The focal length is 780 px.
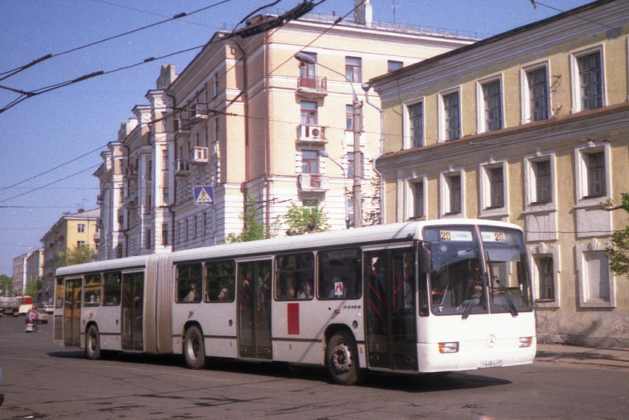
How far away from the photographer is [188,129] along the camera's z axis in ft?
186

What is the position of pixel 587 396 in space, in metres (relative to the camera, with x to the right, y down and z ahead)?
(4.22, 2.88, 12.13)

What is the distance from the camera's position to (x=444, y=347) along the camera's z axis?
41.4ft

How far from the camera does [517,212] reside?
2739cm

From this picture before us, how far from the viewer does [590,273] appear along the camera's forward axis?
81.7 ft

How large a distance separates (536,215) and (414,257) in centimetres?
1487

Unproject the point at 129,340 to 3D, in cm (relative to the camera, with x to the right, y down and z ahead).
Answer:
(-500, 352, 2082)

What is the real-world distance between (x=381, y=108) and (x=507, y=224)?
787 inches

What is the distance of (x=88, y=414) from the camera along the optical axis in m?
11.1

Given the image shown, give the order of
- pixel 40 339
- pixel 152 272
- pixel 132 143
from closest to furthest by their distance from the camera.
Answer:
pixel 152 272 → pixel 40 339 → pixel 132 143

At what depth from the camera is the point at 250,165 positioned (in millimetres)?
49273

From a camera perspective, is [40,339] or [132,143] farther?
[132,143]

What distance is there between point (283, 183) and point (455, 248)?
34.1 meters

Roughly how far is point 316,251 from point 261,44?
3336 centimetres

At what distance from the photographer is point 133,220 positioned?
251 feet

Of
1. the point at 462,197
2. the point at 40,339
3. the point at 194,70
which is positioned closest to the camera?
the point at 462,197

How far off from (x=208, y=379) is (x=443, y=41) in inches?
1585

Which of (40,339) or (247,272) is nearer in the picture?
(247,272)

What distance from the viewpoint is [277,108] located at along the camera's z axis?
154ft

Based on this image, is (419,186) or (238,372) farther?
(419,186)

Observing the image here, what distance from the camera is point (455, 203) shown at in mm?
29949

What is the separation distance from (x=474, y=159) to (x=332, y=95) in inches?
849

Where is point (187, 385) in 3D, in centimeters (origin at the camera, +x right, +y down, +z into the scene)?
(-242, 334, 1466)
